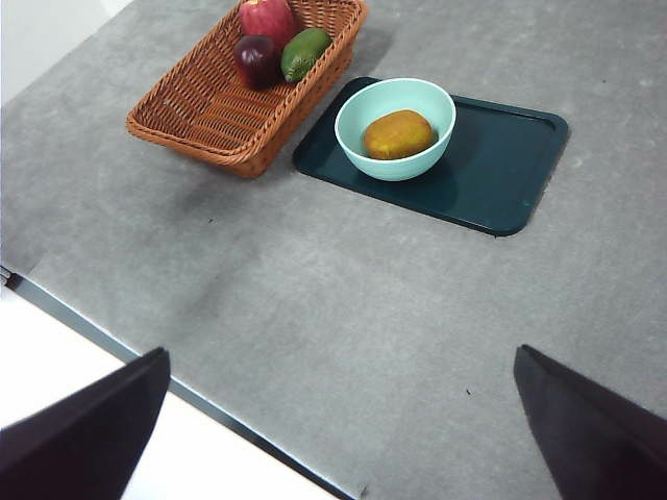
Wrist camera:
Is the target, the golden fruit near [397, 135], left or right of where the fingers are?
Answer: right
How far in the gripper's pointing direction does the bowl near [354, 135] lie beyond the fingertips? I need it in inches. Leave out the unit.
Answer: 15.8
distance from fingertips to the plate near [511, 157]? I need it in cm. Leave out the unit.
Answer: 41.6
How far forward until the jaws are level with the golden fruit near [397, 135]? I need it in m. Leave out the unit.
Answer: 0.372
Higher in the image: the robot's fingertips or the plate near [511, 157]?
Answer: the plate near [511, 157]
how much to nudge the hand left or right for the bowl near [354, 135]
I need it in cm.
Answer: 1.4 to the right
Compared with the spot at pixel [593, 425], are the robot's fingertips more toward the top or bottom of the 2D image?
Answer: top
